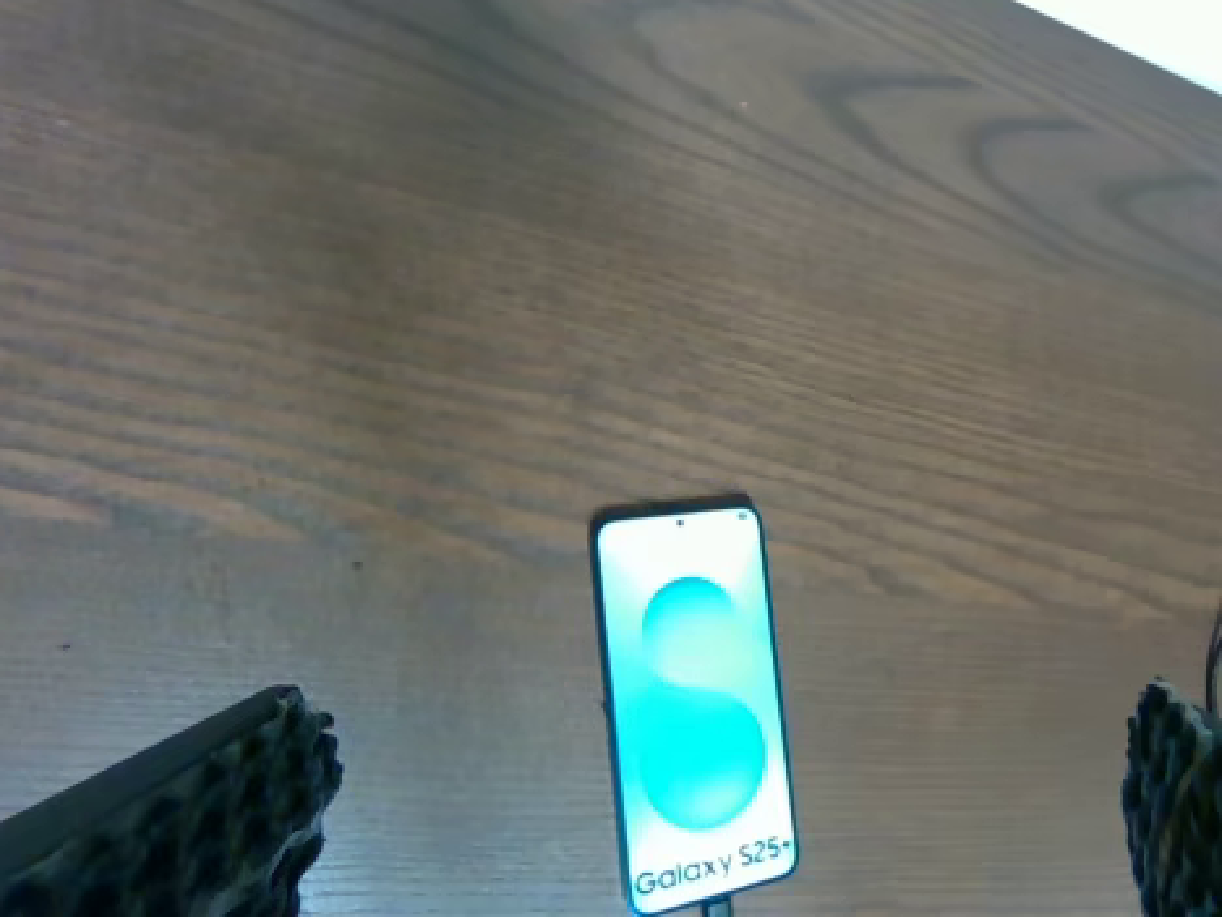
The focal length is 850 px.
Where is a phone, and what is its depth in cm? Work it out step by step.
Location: (688, 630)
Opposite edges: (609, 713), (780, 694)
Size in the image = √((780 - 609)² + (713 - 694)²) = 172 px
Actual size ≈ 7.4 cm
Distance = focal length · actual size / size in the image = 850 · 7.4 / 172 = 36.6 cm
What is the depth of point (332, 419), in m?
0.313
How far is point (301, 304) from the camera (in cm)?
31.5
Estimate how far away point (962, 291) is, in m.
0.447
